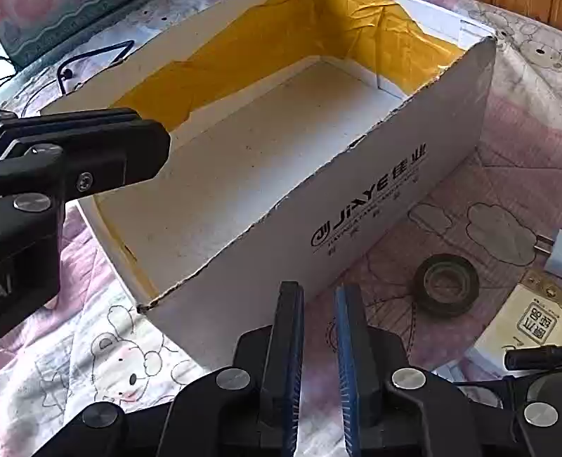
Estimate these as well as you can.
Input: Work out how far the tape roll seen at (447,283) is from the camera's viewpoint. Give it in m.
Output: about 0.290 m
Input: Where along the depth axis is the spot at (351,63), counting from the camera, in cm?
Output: about 43.6 cm
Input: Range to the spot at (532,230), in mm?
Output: about 302 mm
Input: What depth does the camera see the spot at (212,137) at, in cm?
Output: about 42.8 cm
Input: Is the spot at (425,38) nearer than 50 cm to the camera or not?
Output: yes
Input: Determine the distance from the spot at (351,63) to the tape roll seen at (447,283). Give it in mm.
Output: about 265 mm
